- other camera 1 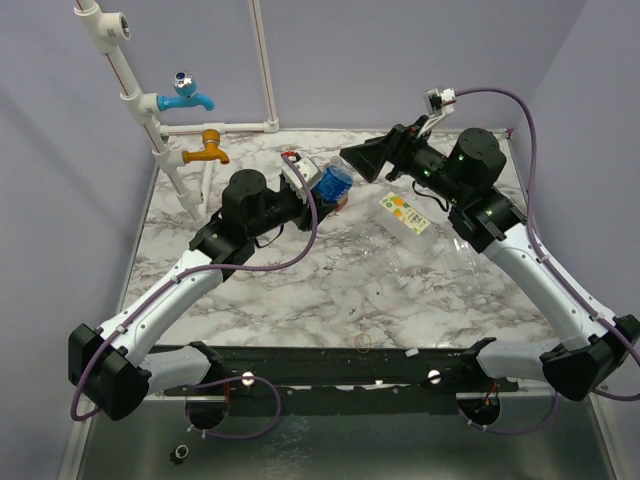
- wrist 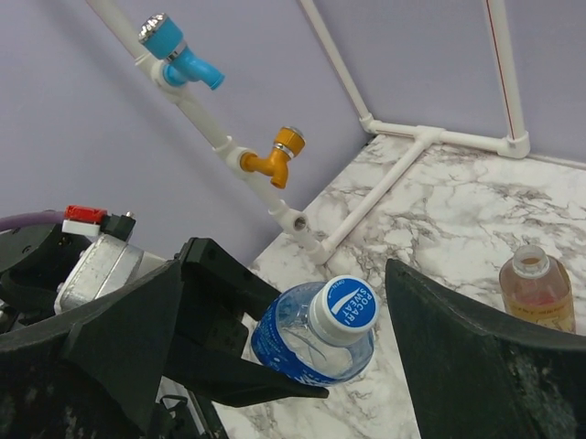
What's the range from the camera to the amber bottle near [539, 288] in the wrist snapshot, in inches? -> 13.5 inches
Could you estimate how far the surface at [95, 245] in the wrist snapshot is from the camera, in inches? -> 7.2 inches
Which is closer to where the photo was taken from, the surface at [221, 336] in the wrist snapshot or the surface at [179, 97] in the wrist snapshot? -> the surface at [221, 336] in the wrist snapshot
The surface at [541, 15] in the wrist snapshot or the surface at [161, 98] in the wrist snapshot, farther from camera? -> the surface at [161, 98] in the wrist snapshot
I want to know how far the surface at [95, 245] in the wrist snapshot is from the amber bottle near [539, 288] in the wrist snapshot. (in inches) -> 14.9 inches
